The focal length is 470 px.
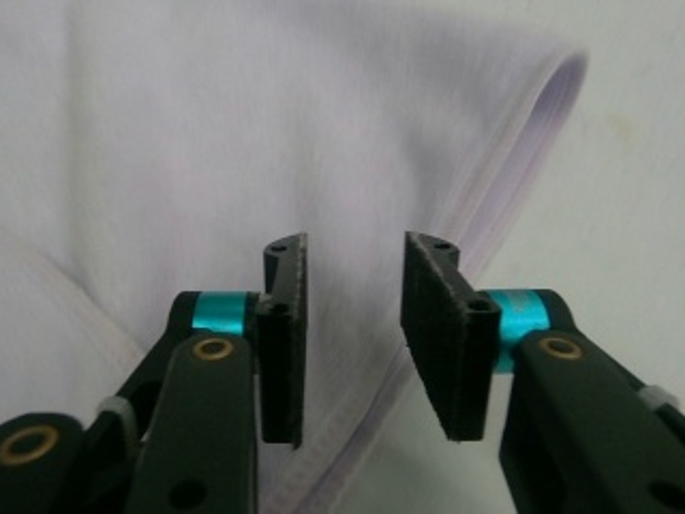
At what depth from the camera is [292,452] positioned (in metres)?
0.10

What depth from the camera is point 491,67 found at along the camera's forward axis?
0.546ft

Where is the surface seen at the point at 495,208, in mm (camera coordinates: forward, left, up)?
(142, -45, 14)

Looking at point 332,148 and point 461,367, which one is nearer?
point 461,367

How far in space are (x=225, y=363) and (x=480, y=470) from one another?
7.0 cm

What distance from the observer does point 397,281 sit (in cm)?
11.5

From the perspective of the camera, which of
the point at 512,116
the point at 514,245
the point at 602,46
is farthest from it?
the point at 602,46

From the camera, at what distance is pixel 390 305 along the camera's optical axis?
11.1cm

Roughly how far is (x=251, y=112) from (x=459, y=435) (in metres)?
0.13

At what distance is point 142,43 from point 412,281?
16.2 cm

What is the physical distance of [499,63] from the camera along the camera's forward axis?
166 millimetres

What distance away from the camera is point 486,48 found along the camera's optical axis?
17.0 cm

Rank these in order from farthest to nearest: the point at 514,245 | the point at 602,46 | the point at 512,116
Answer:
the point at 602,46 > the point at 512,116 > the point at 514,245

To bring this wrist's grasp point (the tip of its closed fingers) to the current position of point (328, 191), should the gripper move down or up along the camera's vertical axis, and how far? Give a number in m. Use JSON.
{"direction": "up", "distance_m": 0.026}

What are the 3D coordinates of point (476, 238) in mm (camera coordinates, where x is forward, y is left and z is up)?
(136, -38, 5)

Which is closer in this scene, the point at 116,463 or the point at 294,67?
the point at 116,463

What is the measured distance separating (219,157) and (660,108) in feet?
0.49

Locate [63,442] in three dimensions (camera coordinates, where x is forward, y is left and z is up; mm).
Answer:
(52, 33, -22)

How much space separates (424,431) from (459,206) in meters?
0.06

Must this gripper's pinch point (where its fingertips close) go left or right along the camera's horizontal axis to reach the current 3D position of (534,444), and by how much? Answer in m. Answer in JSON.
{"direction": "right", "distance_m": 0.025}

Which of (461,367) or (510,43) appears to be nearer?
(461,367)

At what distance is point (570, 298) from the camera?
12.7 centimetres

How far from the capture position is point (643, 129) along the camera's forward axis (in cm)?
15.9

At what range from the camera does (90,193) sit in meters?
0.14

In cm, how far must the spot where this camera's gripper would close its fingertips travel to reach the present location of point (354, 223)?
2.2

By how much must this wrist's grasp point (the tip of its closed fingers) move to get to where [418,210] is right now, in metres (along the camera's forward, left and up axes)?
(0.019, -0.021, 0.019)

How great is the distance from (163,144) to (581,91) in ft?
0.48
